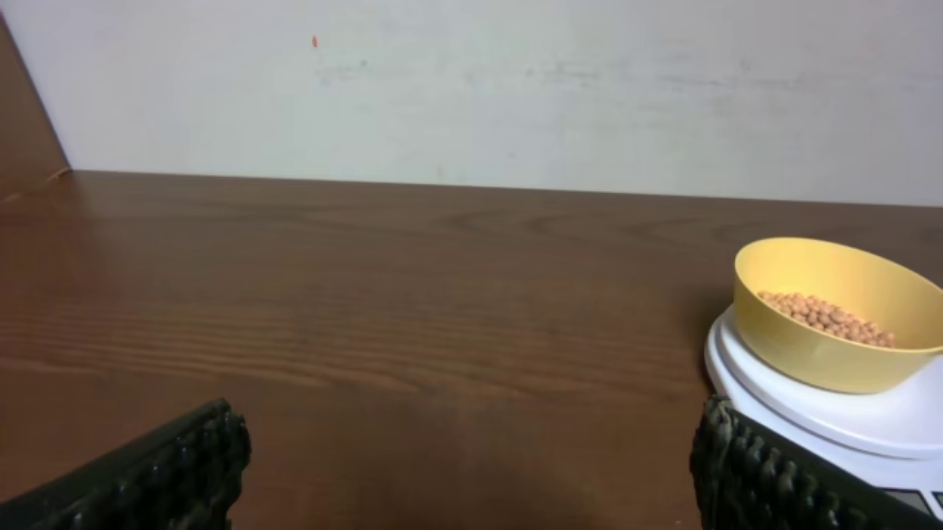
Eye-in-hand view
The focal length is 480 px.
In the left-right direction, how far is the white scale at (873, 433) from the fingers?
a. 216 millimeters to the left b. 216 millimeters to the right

b

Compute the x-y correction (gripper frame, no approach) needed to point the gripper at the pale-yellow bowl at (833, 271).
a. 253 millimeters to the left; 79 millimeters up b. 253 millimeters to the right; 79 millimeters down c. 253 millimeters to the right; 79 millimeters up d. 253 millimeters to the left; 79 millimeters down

b

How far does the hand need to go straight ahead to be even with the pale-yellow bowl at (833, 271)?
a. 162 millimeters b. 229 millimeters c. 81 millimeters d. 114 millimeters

b

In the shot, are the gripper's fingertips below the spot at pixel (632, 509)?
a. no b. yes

a

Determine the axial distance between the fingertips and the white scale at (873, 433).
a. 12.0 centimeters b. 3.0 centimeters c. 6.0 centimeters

a

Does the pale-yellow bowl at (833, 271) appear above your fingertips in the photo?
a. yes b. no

a

